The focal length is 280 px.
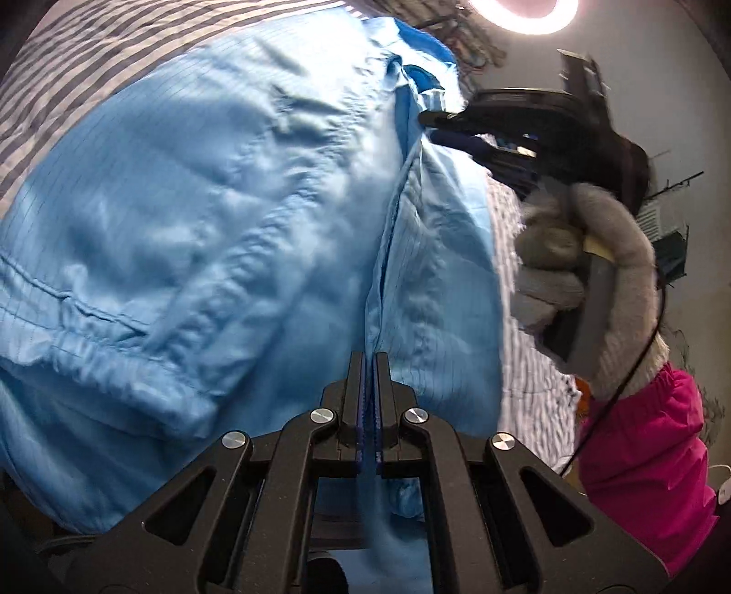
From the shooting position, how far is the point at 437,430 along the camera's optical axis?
0.07 meters

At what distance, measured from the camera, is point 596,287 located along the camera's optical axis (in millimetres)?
120

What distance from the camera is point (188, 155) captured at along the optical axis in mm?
113

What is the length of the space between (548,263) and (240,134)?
0.637ft

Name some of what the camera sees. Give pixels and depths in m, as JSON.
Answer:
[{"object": "blue coat", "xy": [192, 237], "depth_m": 0.109}]

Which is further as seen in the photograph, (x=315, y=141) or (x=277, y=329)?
(x=315, y=141)

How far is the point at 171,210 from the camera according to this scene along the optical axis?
0.10 meters

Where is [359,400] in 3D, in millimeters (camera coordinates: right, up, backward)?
(-2, -37, -91)

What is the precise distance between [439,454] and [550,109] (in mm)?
169

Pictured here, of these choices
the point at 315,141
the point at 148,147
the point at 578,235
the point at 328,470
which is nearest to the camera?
the point at 328,470

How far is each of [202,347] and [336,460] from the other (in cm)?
7.4

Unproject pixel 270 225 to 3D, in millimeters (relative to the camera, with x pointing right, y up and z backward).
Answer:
(-48, 33, -134)

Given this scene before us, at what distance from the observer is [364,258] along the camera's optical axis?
16.4 centimetres

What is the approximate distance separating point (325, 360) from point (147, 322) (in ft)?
0.28

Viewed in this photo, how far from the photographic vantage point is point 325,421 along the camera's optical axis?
0.08m

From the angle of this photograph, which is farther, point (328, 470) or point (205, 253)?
point (205, 253)

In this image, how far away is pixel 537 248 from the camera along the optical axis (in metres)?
0.14

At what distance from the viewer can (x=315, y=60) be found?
7.98 inches
